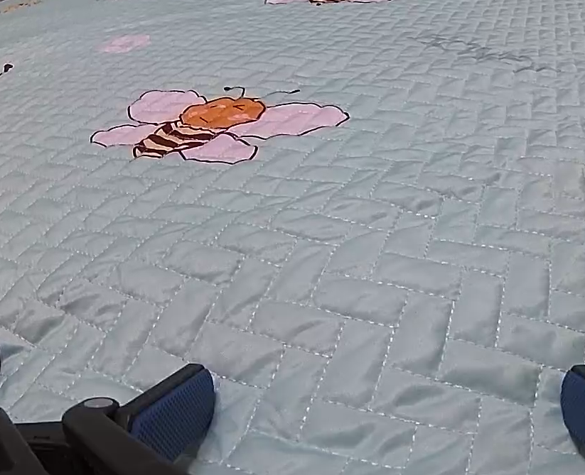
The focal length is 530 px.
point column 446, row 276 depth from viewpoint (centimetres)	17.8
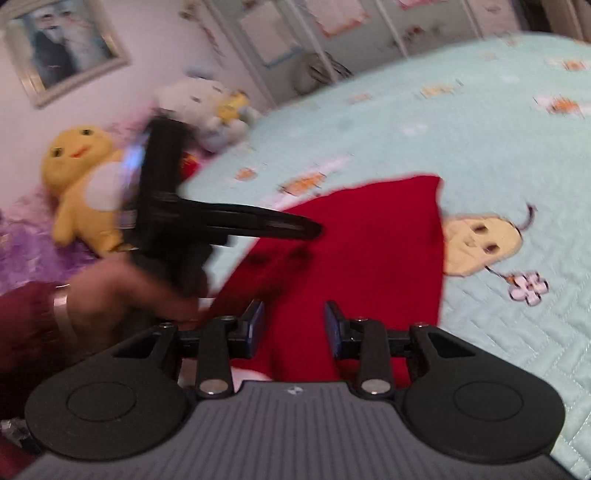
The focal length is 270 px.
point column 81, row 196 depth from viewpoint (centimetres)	78.9
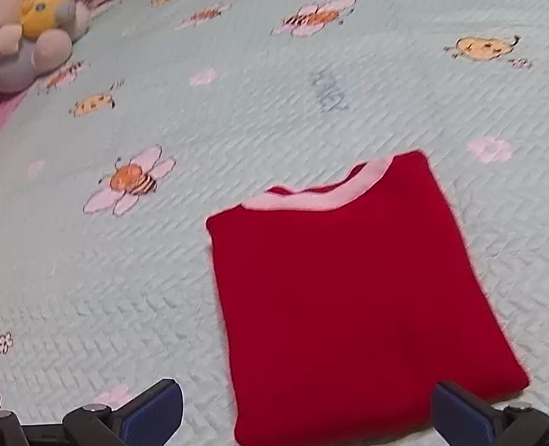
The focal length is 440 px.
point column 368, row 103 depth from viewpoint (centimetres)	54.8
